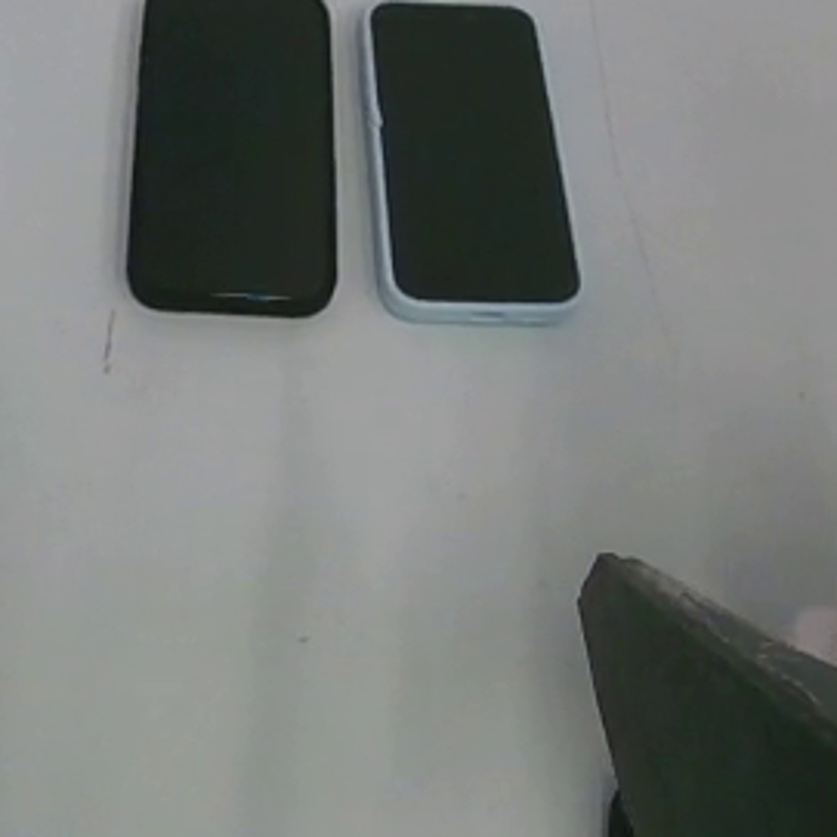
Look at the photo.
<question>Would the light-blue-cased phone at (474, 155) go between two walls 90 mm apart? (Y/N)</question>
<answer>Y</answer>
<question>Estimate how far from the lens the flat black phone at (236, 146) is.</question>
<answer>approximately 451 mm</answer>
